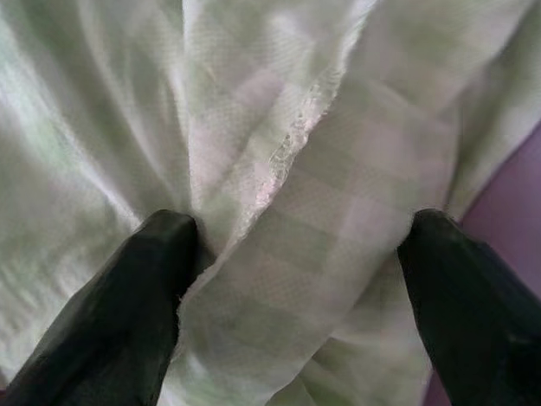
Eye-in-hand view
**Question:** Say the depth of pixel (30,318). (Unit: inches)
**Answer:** 3.3 in

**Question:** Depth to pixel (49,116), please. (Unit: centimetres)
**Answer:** 7.9 cm

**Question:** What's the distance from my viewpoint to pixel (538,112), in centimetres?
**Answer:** 9.0 cm

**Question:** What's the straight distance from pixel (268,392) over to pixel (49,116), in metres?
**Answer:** 0.080 m

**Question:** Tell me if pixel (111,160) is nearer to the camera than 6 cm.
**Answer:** No

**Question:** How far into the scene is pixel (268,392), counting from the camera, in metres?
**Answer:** 0.079 m

